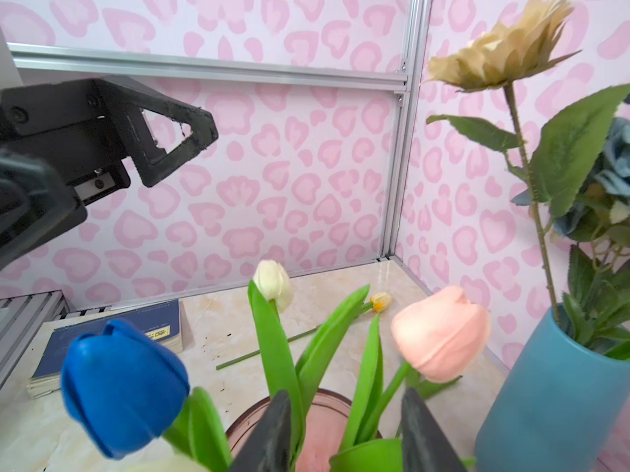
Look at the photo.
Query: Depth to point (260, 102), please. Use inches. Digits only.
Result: 23.8
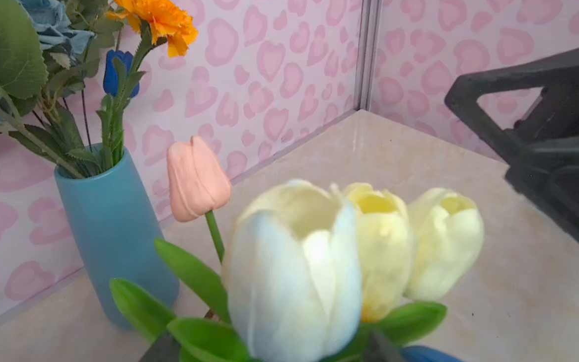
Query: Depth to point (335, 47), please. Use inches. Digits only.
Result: 29.8
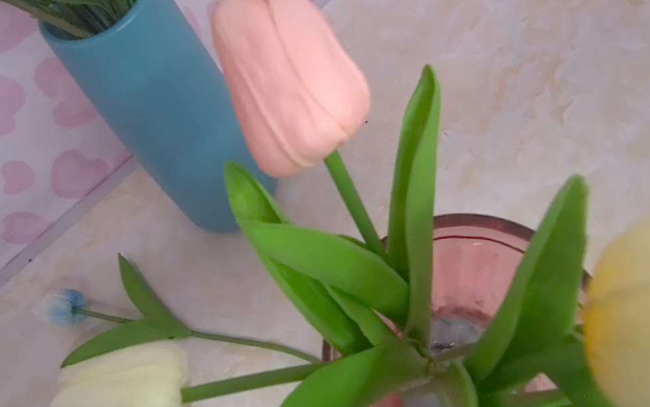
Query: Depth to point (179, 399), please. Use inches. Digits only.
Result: 5.5
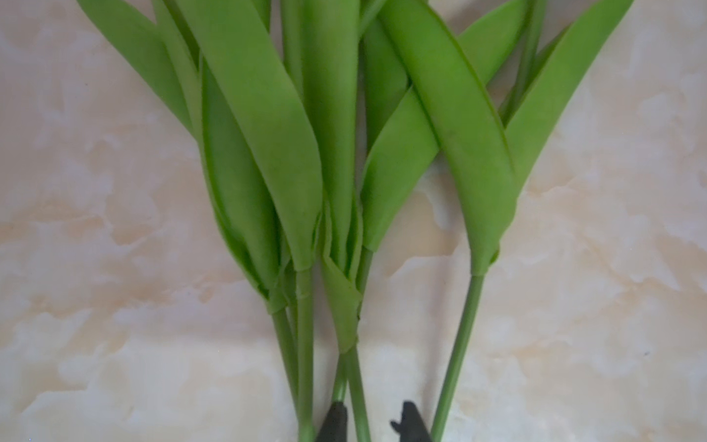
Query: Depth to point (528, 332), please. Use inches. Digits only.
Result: 4.9
